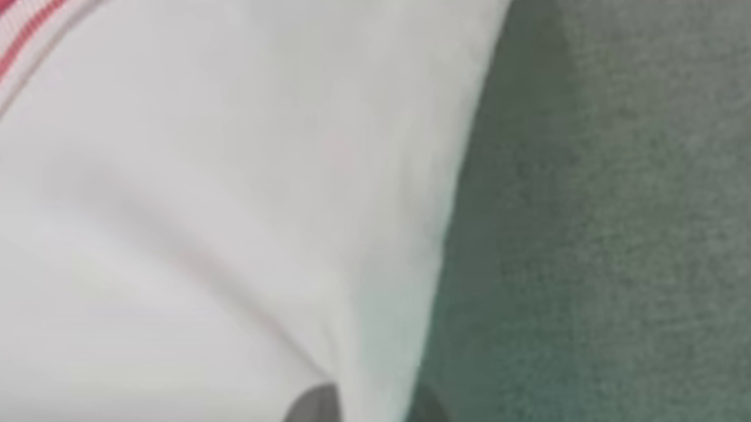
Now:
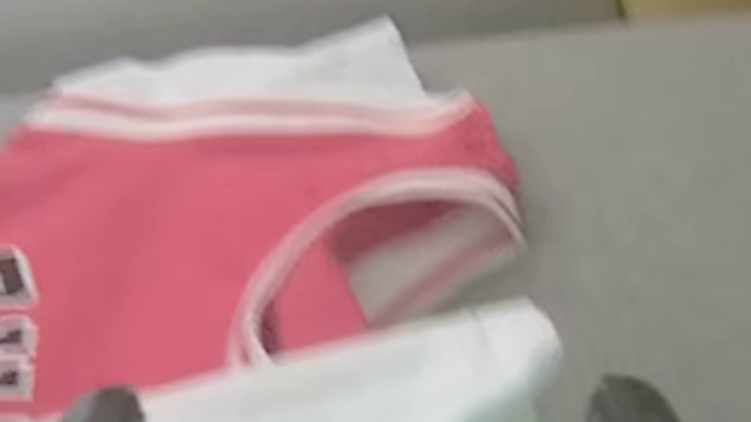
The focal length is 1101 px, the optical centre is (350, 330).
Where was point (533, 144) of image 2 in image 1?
out of view
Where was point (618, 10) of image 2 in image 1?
out of view
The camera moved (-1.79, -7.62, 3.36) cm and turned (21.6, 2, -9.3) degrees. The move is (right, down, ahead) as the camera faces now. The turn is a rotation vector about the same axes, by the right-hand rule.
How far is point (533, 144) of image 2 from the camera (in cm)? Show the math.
In image 1: out of view, so can't triangulate
Depth ≈ 35.4 cm
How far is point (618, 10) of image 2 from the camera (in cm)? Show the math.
In image 1: out of view, so can't triangulate
Depth ≈ 66.1 cm
